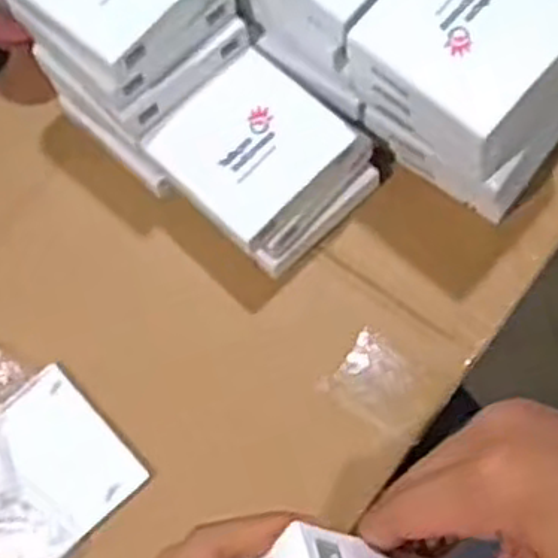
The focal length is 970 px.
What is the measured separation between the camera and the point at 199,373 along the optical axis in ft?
1.787

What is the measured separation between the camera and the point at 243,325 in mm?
554

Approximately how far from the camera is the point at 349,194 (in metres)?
0.557

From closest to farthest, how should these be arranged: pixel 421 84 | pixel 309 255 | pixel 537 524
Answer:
pixel 537 524 < pixel 421 84 < pixel 309 255

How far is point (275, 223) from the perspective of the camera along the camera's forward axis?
20.27 inches

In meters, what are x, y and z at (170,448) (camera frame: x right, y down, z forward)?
(-0.059, 0.092, 0.529)

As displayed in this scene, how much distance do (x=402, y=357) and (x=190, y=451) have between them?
13.0cm

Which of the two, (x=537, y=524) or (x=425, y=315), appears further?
(x=425, y=315)

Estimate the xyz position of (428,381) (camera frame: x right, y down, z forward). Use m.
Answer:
(0.085, 0.058, 0.544)

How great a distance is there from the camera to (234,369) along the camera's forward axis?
1.790 ft

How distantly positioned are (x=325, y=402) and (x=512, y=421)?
8.44 inches

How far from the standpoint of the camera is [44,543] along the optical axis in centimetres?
51.4

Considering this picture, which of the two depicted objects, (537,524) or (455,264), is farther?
(455,264)

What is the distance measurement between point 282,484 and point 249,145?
7.19 inches

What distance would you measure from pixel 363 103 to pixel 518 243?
12.6 centimetres

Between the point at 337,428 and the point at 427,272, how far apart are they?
10.6cm

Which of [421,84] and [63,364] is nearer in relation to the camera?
[421,84]

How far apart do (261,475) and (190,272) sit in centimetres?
12.6

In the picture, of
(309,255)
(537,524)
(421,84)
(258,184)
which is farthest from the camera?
(309,255)

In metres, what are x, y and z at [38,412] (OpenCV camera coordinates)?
(-0.132, 0.074, 0.538)

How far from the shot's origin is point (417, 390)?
1.781 feet

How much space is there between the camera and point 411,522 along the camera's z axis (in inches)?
13.46

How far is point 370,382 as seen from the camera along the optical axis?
0.543 m
